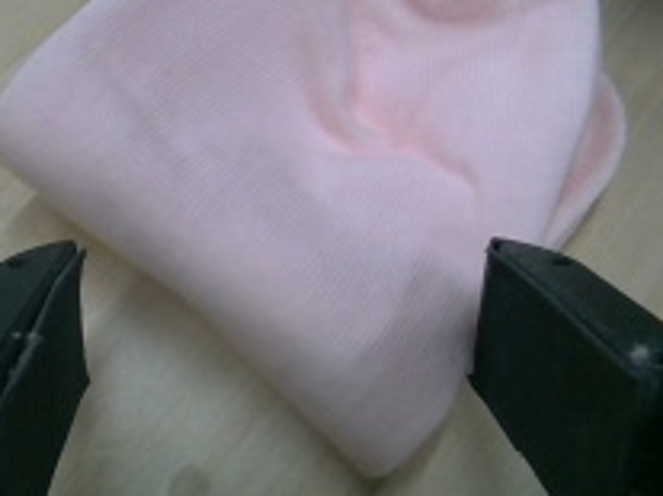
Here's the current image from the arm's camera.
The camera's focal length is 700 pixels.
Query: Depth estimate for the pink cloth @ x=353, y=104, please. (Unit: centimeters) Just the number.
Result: 12.8
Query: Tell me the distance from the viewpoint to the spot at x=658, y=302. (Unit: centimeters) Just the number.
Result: 14.1
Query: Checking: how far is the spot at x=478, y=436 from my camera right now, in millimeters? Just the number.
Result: 121
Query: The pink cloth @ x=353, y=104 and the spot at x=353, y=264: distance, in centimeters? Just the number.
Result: 3.7
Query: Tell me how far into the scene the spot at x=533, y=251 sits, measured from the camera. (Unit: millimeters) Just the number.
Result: 93
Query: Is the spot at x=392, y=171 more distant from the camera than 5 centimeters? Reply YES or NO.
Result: YES.
